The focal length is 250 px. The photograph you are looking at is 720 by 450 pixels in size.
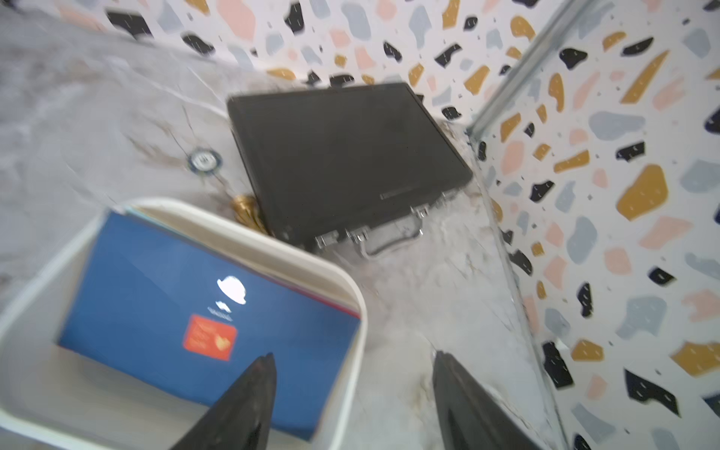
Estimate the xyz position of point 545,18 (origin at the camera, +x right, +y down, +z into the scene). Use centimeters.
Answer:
(32.2, -32.3, 42.4)

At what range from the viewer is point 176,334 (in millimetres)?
203

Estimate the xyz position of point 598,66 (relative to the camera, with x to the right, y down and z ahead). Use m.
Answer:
(0.362, -0.217, 0.374)

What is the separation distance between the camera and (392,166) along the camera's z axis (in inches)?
13.23

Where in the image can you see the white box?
(353, 300)

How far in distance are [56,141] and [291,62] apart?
1.122ft

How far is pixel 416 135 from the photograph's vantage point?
14.95 inches

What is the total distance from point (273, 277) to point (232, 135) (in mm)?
247

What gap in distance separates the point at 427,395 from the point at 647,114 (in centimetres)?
42.2

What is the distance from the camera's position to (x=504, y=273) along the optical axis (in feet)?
1.287

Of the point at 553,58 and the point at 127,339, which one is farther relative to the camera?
the point at 553,58

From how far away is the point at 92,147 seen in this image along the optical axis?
30.3 cm

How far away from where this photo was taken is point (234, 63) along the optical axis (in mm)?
442

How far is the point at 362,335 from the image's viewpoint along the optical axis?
0.219 m

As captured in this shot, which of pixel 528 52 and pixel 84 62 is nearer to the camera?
pixel 84 62

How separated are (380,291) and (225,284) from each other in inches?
7.18

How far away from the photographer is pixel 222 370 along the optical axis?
20.8cm

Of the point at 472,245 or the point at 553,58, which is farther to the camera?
the point at 553,58
